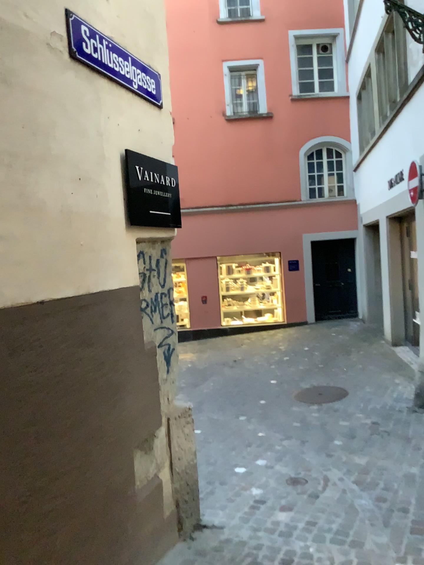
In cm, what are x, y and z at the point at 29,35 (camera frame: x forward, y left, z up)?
(187, 72, 96)

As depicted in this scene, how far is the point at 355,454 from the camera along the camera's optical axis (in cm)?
422

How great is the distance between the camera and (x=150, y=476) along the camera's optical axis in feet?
8.65

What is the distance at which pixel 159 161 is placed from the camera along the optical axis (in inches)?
111

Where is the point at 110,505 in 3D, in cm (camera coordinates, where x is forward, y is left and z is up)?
(222, 48, -108)

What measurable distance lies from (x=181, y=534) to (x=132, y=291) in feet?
5.34

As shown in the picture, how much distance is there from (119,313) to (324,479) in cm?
242

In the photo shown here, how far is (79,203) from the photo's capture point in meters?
2.13

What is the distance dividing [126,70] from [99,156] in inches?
22.5

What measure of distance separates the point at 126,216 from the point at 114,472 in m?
1.28

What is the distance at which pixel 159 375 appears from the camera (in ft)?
8.91

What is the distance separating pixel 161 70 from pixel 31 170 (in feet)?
4.88

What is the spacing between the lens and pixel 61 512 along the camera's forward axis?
191 centimetres

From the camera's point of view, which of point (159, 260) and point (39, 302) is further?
point (159, 260)

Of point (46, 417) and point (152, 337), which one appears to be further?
point (152, 337)

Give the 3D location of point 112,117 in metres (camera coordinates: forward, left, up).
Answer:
(2.41, 0.51, 0.82)

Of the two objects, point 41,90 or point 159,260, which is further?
point 159,260

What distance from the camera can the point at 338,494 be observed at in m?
3.50

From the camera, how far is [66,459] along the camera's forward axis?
76.6 inches

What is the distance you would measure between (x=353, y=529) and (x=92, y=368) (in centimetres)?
205

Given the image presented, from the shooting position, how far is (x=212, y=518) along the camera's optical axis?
321 cm
